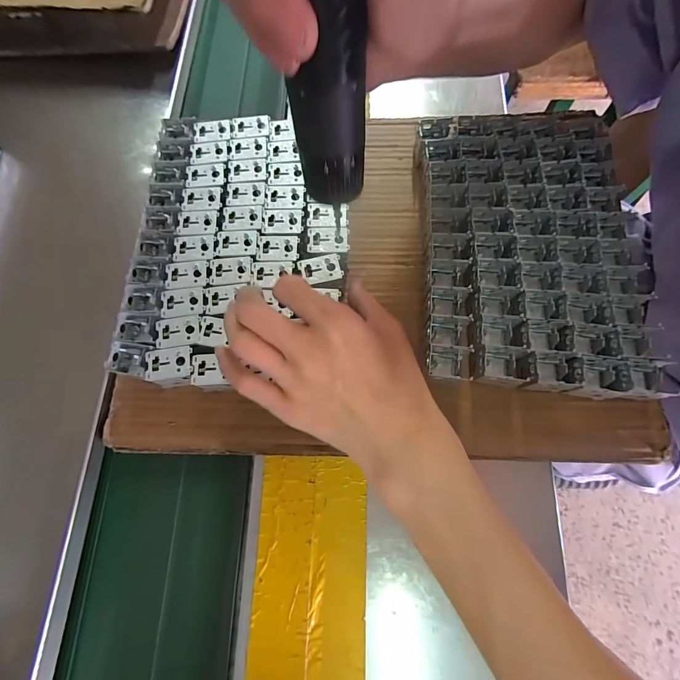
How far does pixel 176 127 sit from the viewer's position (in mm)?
312

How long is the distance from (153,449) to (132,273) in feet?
0.45

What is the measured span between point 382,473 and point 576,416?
0.16 metres

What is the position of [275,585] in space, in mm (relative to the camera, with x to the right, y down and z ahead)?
(-46, 173, 246)

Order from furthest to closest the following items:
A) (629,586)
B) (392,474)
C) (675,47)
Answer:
(629,586)
(675,47)
(392,474)

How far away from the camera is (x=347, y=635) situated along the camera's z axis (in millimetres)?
238

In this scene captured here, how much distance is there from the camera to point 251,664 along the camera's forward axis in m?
0.23

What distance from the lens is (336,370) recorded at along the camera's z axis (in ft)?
0.63

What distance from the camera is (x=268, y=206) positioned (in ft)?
0.93

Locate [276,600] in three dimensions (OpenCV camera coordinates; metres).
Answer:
(-0.045, 0.183, 0.244)

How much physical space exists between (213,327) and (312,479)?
0.14 meters

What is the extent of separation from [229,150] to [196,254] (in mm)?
100

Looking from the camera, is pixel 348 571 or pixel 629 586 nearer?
pixel 348 571

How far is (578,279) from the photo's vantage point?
0.878ft

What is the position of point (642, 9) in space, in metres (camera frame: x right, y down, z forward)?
(0.210, -0.229, 0.242)

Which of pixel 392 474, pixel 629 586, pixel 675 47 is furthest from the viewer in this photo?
pixel 629 586

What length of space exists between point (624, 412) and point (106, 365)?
379 mm

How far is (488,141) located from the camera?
295mm

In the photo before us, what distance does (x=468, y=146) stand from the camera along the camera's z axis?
11.79 inches

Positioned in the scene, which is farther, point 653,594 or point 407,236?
point 653,594

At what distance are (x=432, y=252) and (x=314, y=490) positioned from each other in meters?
0.21

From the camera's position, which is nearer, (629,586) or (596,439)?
(596,439)

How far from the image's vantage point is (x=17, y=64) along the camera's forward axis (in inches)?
14.39
